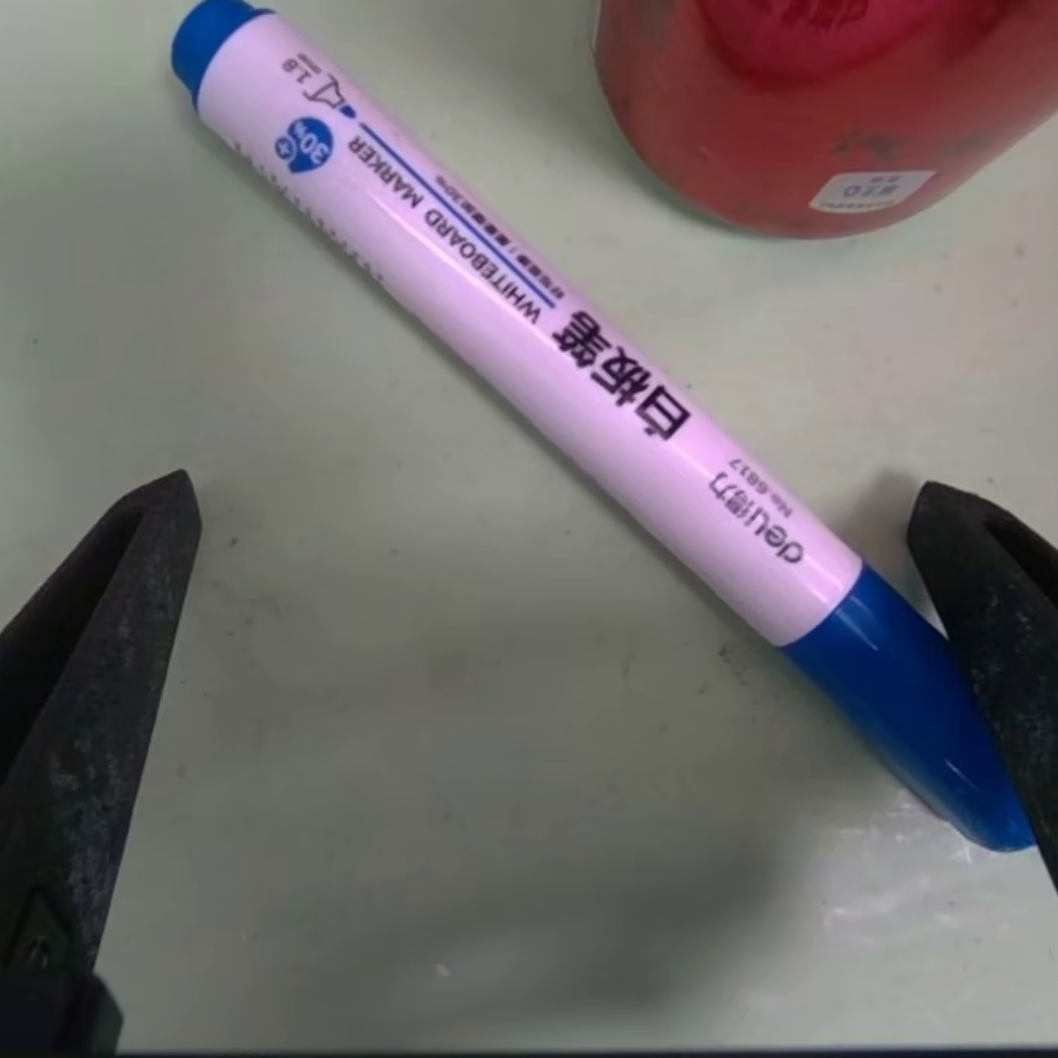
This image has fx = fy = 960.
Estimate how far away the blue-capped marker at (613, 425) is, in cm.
12.0
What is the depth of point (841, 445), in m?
0.128
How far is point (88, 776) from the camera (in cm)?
8.6
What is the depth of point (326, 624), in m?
0.131
